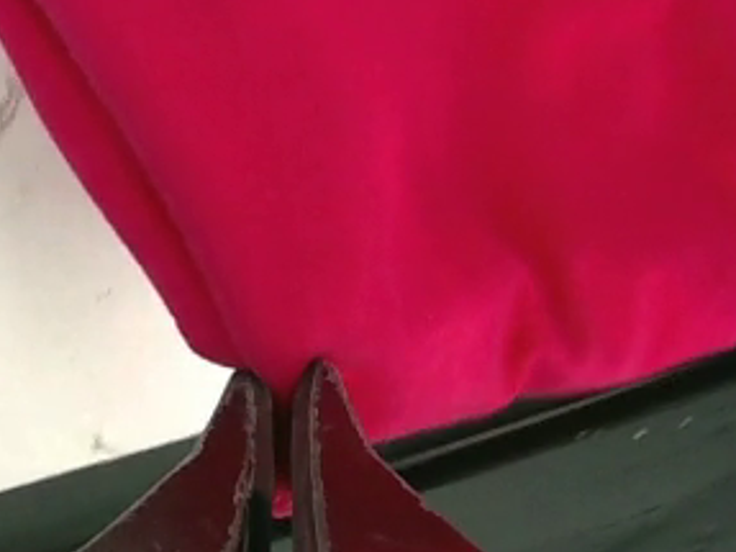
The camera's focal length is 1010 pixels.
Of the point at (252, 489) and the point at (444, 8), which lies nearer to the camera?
The point at (252, 489).
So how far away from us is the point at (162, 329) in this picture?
Approximately 0.274 m.
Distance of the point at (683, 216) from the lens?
Approximately 0.231 m.
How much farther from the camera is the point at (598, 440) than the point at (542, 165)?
Approximately 0.126 m.
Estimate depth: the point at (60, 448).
Approximately 0.267 m.
